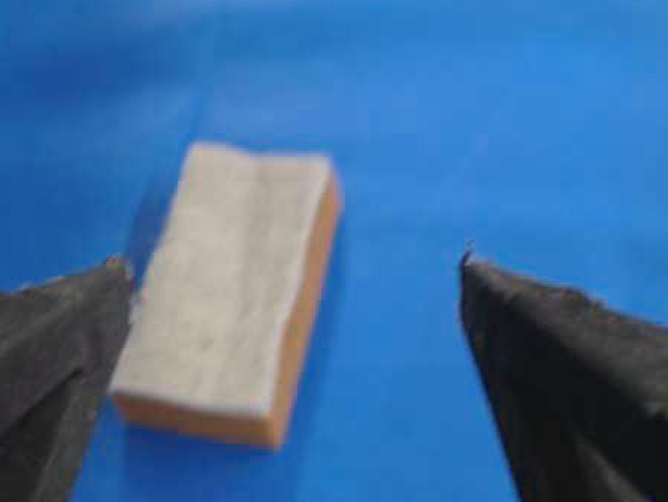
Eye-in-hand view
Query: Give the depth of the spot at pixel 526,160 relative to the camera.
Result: approx. 37.4 cm
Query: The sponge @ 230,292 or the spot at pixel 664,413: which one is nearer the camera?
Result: the spot at pixel 664,413
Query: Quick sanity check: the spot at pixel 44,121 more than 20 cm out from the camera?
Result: yes
